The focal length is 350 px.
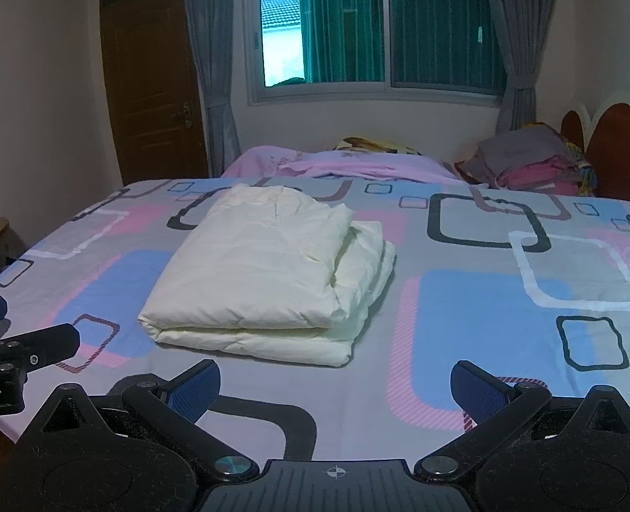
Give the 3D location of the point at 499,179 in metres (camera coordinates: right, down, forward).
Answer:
(0.852, -0.369, 1.453)

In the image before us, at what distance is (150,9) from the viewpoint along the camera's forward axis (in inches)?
68.93

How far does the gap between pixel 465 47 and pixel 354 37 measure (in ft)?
2.218

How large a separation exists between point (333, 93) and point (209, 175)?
37.43 inches

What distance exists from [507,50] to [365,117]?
38.65 inches

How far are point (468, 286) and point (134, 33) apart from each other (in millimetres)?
2606

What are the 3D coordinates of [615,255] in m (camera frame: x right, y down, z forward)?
(0.538, -0.011, 0.460)

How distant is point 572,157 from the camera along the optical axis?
1275 millimetres

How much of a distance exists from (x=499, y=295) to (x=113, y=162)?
9.113ft

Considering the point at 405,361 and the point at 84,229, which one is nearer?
the point at 405,361

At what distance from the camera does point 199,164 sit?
224.1cm

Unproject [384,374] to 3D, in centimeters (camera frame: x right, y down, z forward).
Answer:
(6.4, 11.1, 31.3)

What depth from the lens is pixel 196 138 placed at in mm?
2154

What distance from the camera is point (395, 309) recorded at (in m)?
0.399

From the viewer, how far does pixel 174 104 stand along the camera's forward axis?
6.777 ft

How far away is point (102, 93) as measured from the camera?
209.5 cm

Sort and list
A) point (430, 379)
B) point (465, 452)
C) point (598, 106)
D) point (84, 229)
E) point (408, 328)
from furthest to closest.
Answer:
point (598, 106) > point (84, 229) > point (408, 328) > point (430, 379) > point (465, 452)

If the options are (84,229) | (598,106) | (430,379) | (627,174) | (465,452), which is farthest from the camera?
(598,106)

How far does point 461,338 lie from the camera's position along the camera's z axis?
0.349m

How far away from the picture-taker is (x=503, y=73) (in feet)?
5.620

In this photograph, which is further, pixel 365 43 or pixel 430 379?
pixel 365 43

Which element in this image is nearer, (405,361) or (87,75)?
(405,361)

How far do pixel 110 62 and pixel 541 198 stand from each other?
2.745 metres
